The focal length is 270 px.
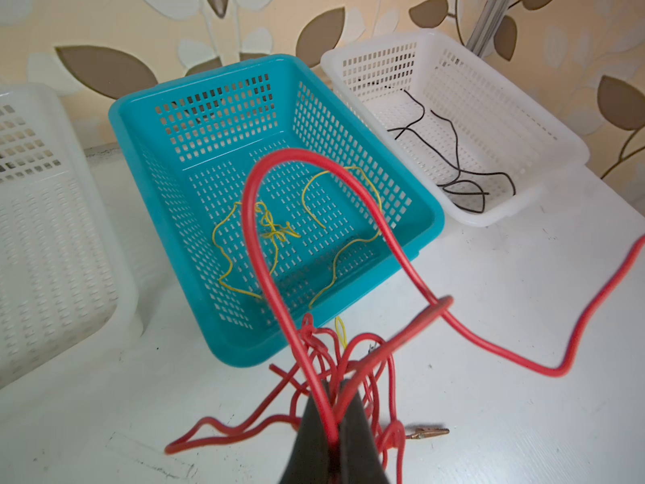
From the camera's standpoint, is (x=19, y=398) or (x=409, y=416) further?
(x=409, y=416)

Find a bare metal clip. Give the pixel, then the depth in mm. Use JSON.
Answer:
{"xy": [428, 432], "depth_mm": 281}

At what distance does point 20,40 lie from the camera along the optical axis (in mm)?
341

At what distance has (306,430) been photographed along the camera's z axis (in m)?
0.07

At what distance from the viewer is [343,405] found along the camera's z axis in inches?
3.07

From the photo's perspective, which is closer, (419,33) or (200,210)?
(200,210)

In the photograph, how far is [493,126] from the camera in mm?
445

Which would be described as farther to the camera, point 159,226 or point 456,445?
point 456,445

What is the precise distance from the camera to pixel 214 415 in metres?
0.28

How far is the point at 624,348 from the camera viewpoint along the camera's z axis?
0.34 meters

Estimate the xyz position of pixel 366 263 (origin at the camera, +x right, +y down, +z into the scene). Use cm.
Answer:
(6.1, 2.7, 36.8)

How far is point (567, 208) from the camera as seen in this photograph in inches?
17.38

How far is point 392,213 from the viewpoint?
343mm

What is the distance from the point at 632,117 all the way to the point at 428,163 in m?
0.39

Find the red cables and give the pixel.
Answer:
(249, 234)

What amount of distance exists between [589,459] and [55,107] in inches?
27.58

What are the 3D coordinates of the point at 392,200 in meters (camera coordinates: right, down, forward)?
(0.089, -0.049, 0.338)

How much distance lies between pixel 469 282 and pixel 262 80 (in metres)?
0.41

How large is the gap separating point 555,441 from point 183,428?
396mm
